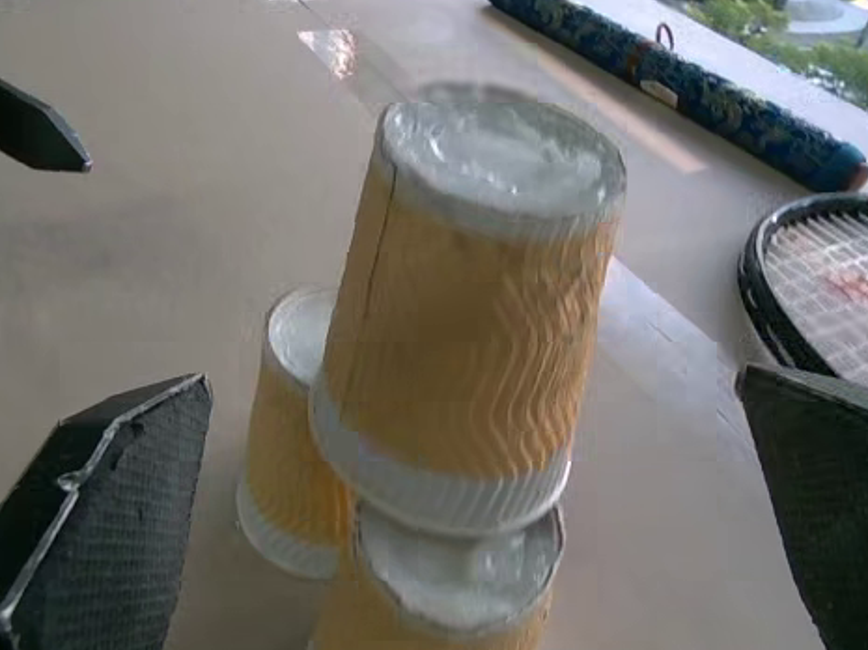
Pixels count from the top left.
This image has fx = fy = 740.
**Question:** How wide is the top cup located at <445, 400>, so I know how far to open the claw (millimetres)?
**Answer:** approximately 53 millimetres

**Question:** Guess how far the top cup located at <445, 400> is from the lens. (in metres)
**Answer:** approximately 0.147 metres

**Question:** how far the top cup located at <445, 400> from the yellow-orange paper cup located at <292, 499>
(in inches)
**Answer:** approximately 4.6 inches

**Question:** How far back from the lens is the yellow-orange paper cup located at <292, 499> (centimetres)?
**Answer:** approximately 24.4 centimetres

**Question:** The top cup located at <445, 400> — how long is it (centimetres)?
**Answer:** approximately 9.5 centimetres

